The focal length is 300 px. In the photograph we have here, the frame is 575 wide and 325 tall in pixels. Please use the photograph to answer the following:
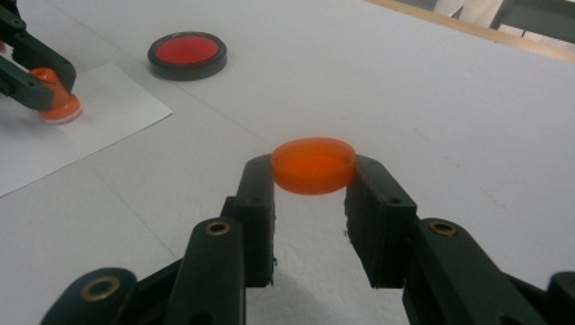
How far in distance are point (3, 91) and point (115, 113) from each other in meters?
0.062

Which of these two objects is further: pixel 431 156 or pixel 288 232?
pixel 431 156

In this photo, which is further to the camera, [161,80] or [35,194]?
[161,80]

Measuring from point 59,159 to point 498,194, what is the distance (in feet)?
0.902

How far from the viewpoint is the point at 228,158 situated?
0.197m

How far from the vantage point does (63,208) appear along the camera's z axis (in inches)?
6.49

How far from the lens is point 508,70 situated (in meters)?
0.294

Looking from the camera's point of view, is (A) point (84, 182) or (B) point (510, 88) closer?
(A) point (84, 182)

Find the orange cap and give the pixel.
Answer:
[313, 165]

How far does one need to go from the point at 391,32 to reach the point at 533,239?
26.0 centimetres

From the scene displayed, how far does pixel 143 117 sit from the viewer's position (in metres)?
0.221

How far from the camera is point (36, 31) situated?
12.01 inches

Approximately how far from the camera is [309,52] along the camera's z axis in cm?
30.2

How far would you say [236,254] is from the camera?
61mm

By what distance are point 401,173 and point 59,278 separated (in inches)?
7.61

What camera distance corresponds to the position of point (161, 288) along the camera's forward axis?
65 millimetres

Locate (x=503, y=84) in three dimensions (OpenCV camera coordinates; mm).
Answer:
(196, -71, 276)

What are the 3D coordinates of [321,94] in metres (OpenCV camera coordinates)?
(0.028, -0.057, 0.252)
